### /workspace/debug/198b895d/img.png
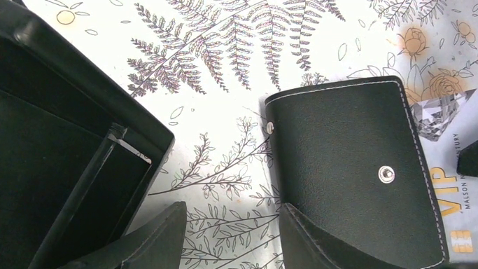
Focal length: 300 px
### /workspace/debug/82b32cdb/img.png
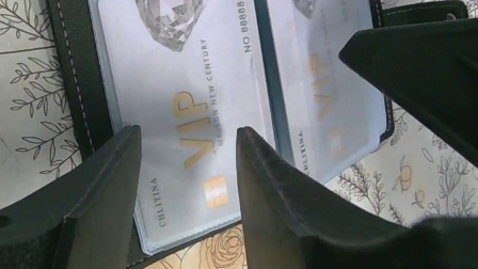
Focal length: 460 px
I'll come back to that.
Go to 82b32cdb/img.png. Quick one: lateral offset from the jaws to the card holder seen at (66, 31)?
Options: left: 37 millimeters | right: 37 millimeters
left: 37 millimeters
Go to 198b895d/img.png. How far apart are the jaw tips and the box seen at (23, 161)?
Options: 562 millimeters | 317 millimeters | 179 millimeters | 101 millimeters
101 millimeters
